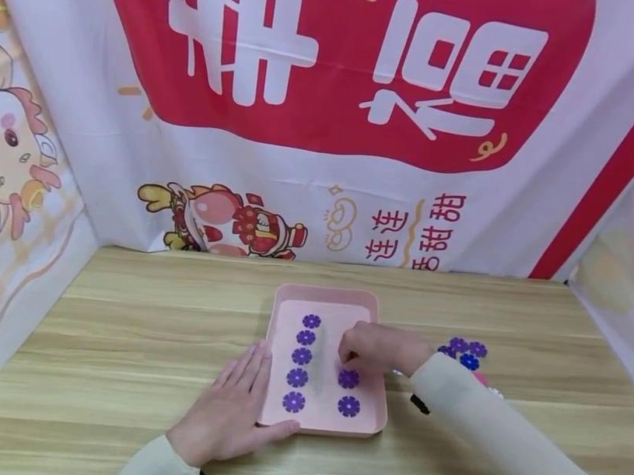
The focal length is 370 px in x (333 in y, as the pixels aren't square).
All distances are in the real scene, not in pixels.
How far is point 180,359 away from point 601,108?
0.786 m

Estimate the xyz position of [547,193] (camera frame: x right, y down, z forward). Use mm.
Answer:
(430, -92, 683)

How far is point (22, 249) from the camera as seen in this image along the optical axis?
0.547 metres

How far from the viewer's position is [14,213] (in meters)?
0.514

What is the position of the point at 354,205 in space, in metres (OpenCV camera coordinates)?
(0.072, -0.069, 0.714)

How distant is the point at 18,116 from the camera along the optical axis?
1.726 ft

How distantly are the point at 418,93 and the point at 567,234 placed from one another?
46.2cm

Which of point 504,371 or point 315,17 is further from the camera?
point 504,371

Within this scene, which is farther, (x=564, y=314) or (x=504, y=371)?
(x=564, y=314)

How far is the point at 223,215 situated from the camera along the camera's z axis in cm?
73.6

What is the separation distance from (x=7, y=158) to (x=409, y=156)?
23.19 inches

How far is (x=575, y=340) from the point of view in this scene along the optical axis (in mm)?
694

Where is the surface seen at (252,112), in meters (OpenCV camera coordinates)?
(-0.100, -0.217, 0.582)

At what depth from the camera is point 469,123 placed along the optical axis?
0.588m

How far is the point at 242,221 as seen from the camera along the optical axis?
0.754m

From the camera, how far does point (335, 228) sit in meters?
0.743

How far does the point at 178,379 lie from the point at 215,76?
1.668ft

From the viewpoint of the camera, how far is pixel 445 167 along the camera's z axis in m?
0.655

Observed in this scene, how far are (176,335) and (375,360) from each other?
35.1 cm

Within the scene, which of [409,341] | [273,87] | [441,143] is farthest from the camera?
[441,143]

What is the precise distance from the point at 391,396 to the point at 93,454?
414 millimetres

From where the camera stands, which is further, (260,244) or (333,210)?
(260,244)

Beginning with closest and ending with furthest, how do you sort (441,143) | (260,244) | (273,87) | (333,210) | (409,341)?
(409,341) → (273,87) → (441,143) → (333,210) → (260,244)
